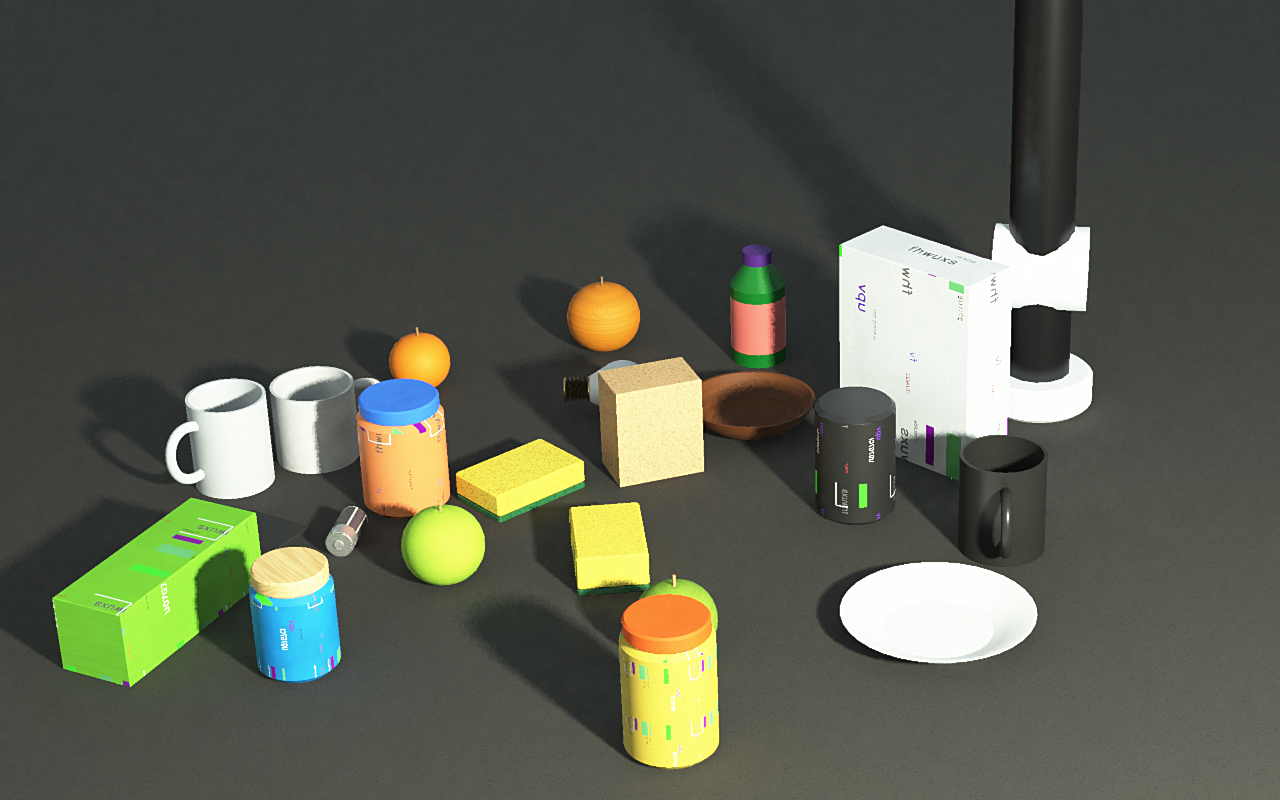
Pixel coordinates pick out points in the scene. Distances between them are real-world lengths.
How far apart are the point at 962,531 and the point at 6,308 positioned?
3.877ft

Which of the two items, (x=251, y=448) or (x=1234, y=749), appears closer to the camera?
(x=1234, y=749)

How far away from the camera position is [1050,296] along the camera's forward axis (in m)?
2.51

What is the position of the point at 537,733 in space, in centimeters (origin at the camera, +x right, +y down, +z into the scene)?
(-8.3, 27.0, 209.6)

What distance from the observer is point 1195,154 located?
3.20 metres

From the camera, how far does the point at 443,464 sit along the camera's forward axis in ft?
7.97

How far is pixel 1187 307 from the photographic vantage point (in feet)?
9.16

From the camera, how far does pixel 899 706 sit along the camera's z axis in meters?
2.11

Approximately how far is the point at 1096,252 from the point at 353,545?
101.1 centimetres

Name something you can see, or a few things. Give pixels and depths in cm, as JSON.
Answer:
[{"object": "jar", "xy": [402, 448], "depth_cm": 239.1}, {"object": "mug", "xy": [1002, 500], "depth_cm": 225.5}]

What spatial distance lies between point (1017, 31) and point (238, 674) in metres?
0.93

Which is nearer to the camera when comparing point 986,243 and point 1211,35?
point 986,243

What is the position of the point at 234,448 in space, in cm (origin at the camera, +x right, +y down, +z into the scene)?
(-38.4, 4.6, 245.8)

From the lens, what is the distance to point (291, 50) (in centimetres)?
370.4

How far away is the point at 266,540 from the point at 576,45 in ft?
4.75

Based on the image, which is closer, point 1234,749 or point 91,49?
point 1234,749

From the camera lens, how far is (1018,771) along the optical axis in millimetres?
2022

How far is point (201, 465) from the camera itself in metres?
2.48
